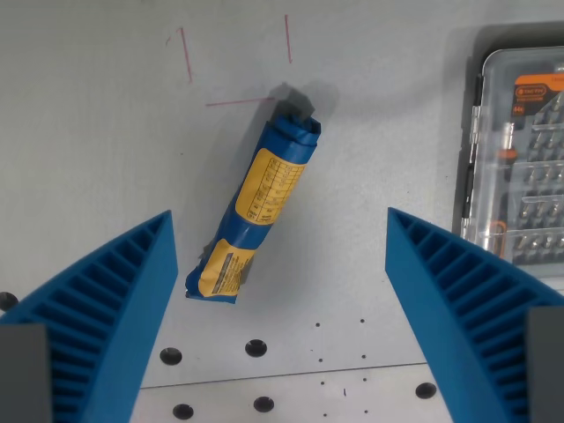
Range to the pale grey counter at (106, 176)?
The camera's distance to the pale grey counter at (106, 176) comes out to 14.6in.
Tell me the distance between the camera and the yellow printed label at (260, 207).
The z-distance from the camera to the yellow printed label at (260, 207) is 13.7in.
closest to cam between the surface at (342, 240) and the orange label at (532, 92)?
Of the surface at (342, 240) and the orange label at (532, 92), the lower depth value goes to the orange label at (532, 92).
Checking: how far is the surface at (29, 100) from my camera right now?
The surface at (29, 100) has a depth from the camera of 13.7in.
How far do you reckon the orange label at (532, 92) is from the yellow printed label at (260, 207)?
The orange label at (532, 92) and the yellow printed label at (260, 207) sit about 7.4in from each other.
What is the depth value of the surface at (357, 129)?
From the viewpoint of this photo, the surface at (357, 129) is 14.2in away.
